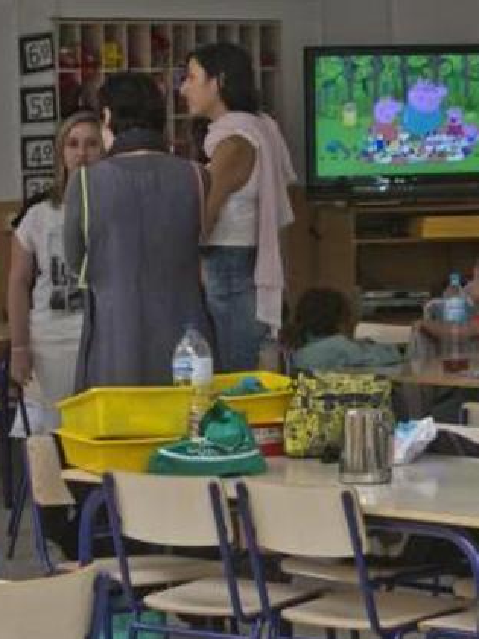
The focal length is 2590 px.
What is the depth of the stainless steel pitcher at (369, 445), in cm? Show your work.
Edge pixels: (365, 407), (365, 485)
Physical span ≈ 19.9 cm
Apparent span = 485 − 407 = 78 px
Distance = focal length × physical span / apparent span = 2590 × 19.9 / 78 = 660.8 cm
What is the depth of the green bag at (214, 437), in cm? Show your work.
Edge pixels: (148, 461), (266, 462)
Physical span ≈ 31.1 cm
Apparent span = √((266 − 148)² + (462 − 461)²) = 118 px
Distance = focal length × physical span / apparent span = 2590 × 31.1 / 118 = 682.6 cm
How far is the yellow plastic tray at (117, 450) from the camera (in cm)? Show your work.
Edge pixels: (56, 433), (177, 439)
Physical span ≈ 32.9 cm
Apparent span = √((177 − 56)² + (439 − 433)²) = 121 px
Distance = focal length × physical span / apparent span = 2590 × 32.9 / 121 = 704.2 cm
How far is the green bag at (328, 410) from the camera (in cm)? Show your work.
Edge pixels: (285, 415), (391, 415)
Physical span ≈ 28.8 cm
Apparent span = 391 − 285 = 106 px
Distance = focal length × physical span / apparent span = 2590 × 28.8 / 106 = 703.7 cm
